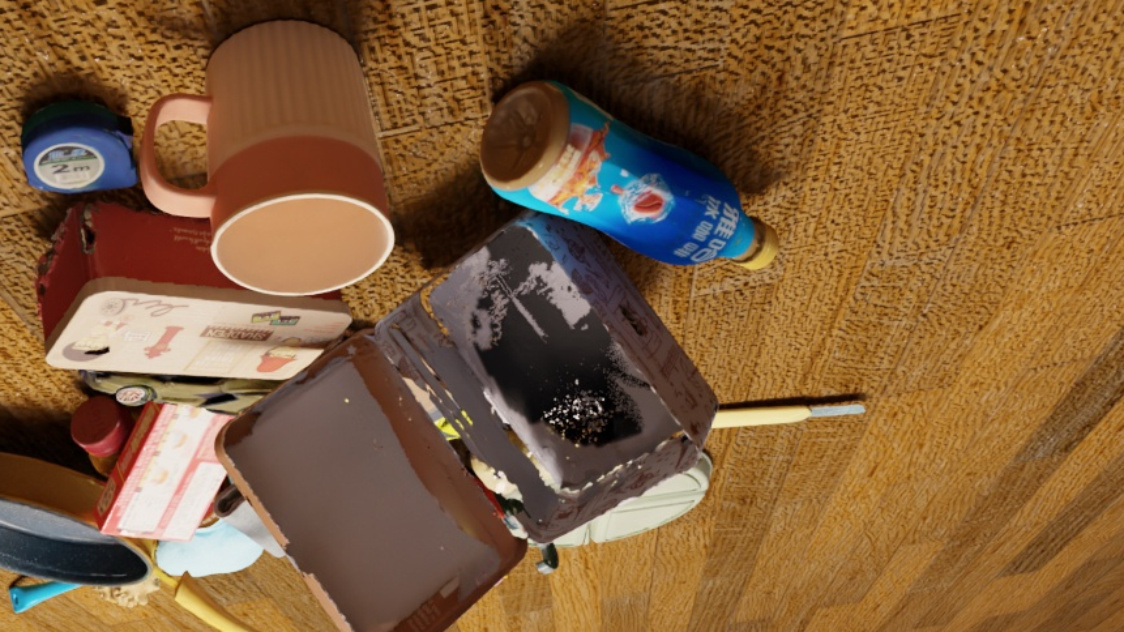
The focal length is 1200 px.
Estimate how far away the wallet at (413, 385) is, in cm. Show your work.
Edges: (318, 357), (458, 436)
Physical size ≈ 11.7 cm
Size in pixels = √((458 - 318)² + (436 - 357)²) = 161 px
Distance from the camera = focal length · physical size / size in pixels = 1200 · 11.7 / 161 = 87.2 cm
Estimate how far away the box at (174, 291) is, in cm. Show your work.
Edges: (36, 289), (348, 308)
Physical size ≈ 18.4 cm
Size in pixels = √((348 - 36)² + (308 - 289)²) = 313 px
Distance from the camera = focal length · physical size / size in pixels = 1200 · 18.4 / 313 = 70.5 cm
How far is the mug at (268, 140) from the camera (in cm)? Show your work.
Edges: (269, 21), (269, 294)
Physical size ≈ 13.0 cm
Size in pixels = 294 - 21 = 273 px
Distance from the camera = focal length · physical size / size in pixels = 1200 · 13.0 / 273 = 57.1 cm
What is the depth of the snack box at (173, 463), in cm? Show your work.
Edges: (165, 403), (165, 540)
Physical size ≈ 9.8 cm
Size in pixels = 540 - 403 = 137 px
Distance from the camera = focal length · physical size / size in pixels = 1200 · 9.8 / 137 = 85.8 cm
